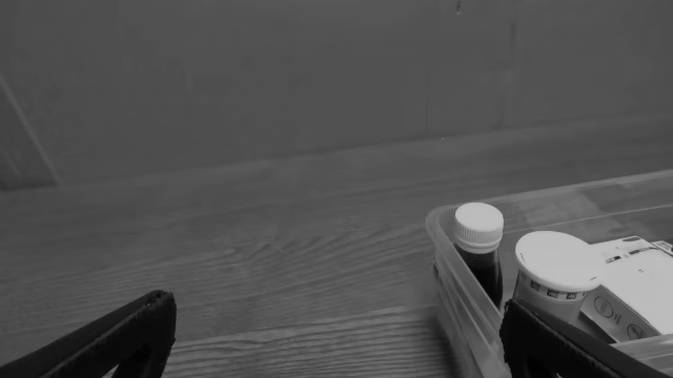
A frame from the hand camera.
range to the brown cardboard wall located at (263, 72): 549 mm
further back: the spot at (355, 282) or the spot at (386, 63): the spot at (386, 63)
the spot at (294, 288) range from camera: 334 mm
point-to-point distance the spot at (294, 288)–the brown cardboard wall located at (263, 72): 365 mm
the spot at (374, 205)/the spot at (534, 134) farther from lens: the spot at (534, 134)
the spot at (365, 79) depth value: 573 mm
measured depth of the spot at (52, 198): 552 mm
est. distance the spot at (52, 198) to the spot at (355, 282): 537 mm
